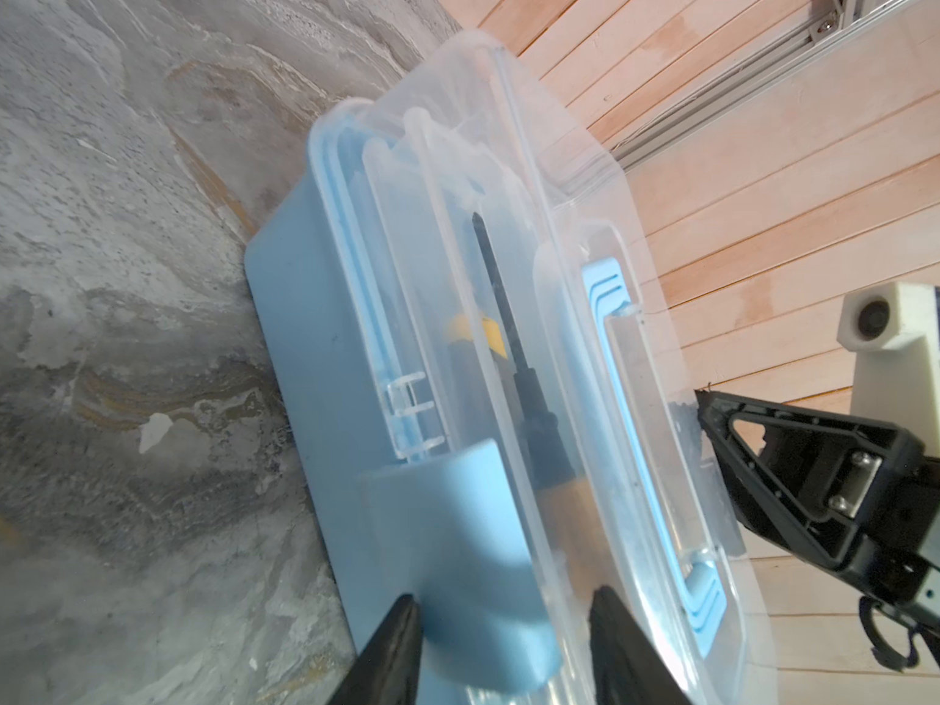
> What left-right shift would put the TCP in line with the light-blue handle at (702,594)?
right by 68 millimetres
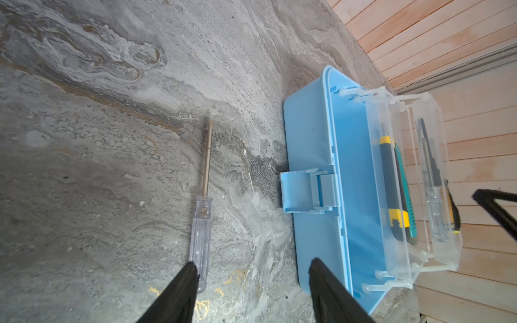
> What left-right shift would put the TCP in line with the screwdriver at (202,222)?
left by 47 millimetres
